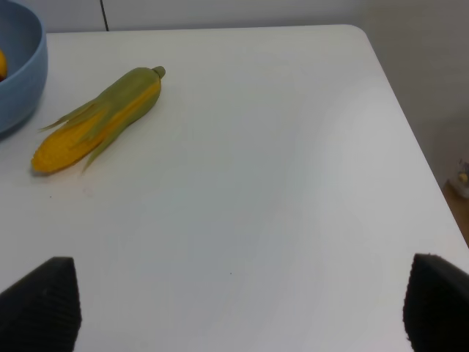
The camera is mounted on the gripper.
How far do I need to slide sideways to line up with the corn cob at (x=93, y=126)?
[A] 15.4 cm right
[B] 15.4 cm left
B
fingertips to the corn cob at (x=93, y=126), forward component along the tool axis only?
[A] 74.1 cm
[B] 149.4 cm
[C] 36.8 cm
C
